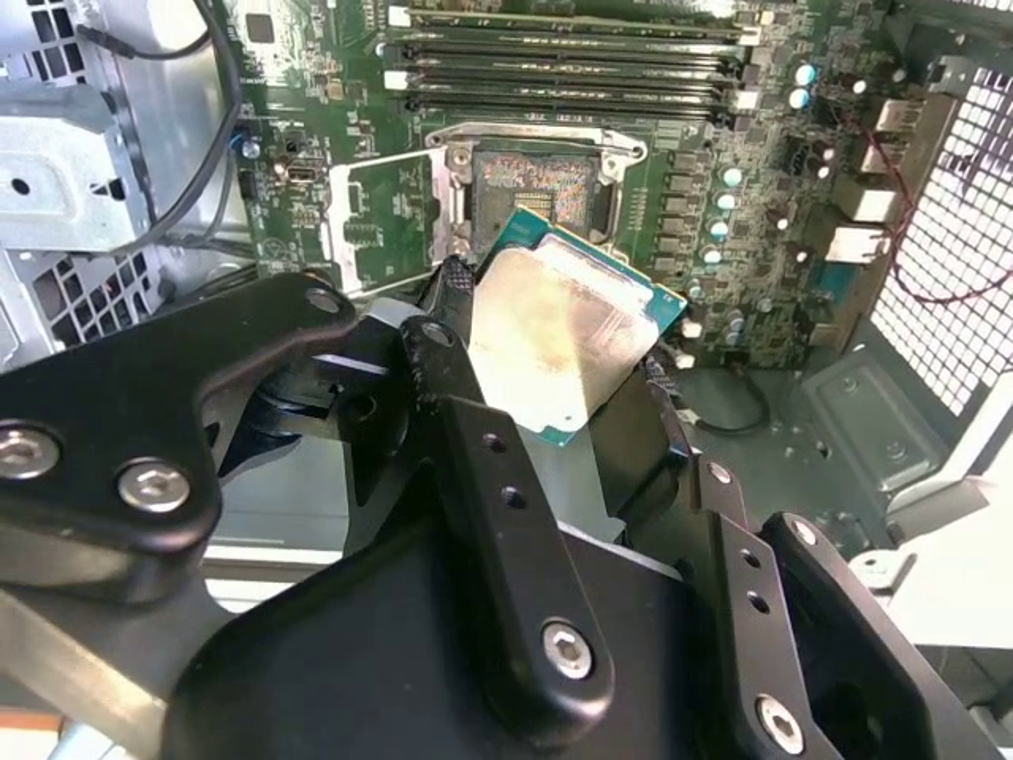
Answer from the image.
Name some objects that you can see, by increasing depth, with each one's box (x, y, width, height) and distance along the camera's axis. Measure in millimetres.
1. red wire: [863, 127, 150, 179], 265 mm
2. black cable: [76, 25, 135, 37], 274 mm
3. green computer motherboard: [223, 0, 693, 367], 288 mm
4. black cable: [695, 366, 77, 71], 325 mm
5. black cable: [163, 150, 73, 99], 334 mm
6. black cable: [201, 239, 55, 19], 340 mm
7. black cable: [160, 263, 98, 51], 345 mm

